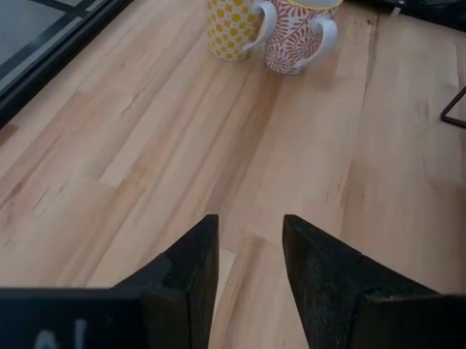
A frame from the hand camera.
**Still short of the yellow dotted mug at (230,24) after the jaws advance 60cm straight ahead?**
no

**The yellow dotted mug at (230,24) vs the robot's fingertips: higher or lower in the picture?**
higher

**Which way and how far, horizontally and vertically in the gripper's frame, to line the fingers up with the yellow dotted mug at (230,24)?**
0.8cm left, 10.3cm up

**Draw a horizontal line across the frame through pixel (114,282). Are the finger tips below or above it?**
above

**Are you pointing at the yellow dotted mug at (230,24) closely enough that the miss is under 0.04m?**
no

